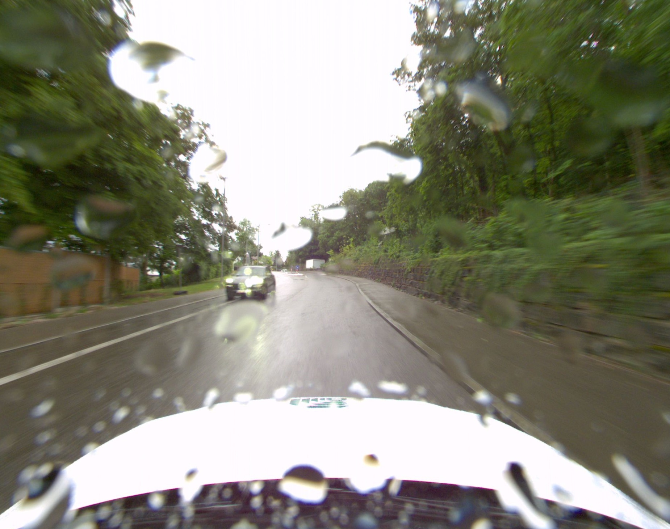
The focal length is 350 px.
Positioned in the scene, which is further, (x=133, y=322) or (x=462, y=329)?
(x=133, y=322)

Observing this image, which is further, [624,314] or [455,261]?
[455,261]

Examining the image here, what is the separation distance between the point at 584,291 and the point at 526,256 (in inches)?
84.7

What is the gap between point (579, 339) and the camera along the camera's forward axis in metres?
6.19

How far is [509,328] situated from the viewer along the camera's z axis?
327 inches

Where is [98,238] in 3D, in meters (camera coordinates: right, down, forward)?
(-8.32, -0.91, 11.82)

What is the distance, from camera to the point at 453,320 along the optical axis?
32.3ft

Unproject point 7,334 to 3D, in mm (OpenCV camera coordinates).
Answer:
(-7084, 1500, 7147)

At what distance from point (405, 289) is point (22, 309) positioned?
17.2m

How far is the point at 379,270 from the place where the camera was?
35.6 m

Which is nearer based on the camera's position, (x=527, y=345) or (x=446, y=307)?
(x=527, y=345)

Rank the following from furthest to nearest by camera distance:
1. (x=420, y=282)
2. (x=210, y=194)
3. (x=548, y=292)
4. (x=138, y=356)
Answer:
1. (x=210, y=194)
2. (x=420, y=282)
3. (x=548, y=292)
4. (x=138, y=356)

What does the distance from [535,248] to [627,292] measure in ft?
10.3

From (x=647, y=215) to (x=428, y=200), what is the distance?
23092mm

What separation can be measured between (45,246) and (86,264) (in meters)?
3.72

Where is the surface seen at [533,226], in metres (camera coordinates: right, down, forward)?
(4.97, -0.95, 9.21)

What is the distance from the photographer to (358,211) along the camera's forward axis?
79938 millimetres

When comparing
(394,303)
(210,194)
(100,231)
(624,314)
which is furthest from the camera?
(210,194)

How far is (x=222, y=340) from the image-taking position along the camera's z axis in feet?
24.2

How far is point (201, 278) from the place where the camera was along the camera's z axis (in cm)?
3505

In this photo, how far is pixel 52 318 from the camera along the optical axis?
9.26 meters

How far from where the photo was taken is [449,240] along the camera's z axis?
48.6 feet

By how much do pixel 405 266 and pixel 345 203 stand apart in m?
57.8
